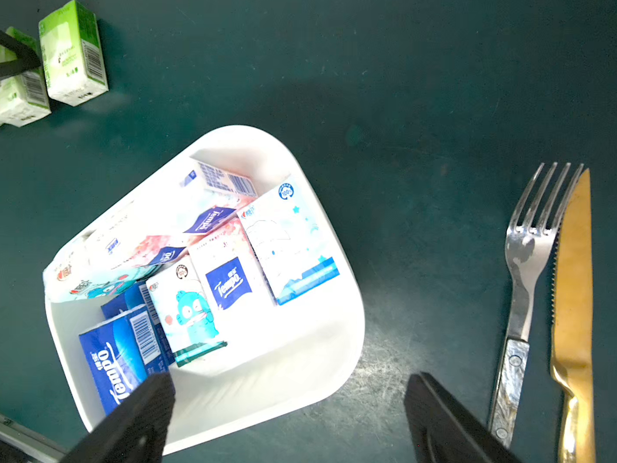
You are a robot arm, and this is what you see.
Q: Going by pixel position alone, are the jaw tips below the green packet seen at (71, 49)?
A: Yes.
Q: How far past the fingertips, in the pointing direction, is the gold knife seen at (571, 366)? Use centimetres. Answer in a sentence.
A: Measured along the approach axis, the fingertips are short of the gold knife seen at (571, 366) by 6.7 cm.
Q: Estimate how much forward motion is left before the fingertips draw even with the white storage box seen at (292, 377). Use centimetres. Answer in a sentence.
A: The fingertips would come level with the white storage box seen at (292, 377) after a forward move of 8.0 cm.
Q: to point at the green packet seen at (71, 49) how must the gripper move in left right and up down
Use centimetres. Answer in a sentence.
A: The in-plane displacement between the gripper axis and the green packet seen at (71, 49) amounts to 20.2 cm left and 10.7 cm up.
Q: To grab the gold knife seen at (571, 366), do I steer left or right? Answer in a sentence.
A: Measured against the claw, the gold knife seen at (571, 366) lies right.
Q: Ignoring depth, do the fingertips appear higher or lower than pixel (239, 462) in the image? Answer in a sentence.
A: In the image, the fingertips appear higher than pixel (239, 462).
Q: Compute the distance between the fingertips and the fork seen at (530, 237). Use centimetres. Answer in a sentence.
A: The fork seen at (530, 237) is located 19.0 cm from the end effector's fingertips.
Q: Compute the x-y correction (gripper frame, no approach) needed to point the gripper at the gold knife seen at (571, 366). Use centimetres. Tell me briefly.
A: It's 17.8 cm right and 6.5 cm down.
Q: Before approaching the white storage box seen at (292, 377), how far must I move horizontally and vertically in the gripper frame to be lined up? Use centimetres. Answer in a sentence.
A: It's 0.6 cm right and 9.2 cm down in the gripper's frame.
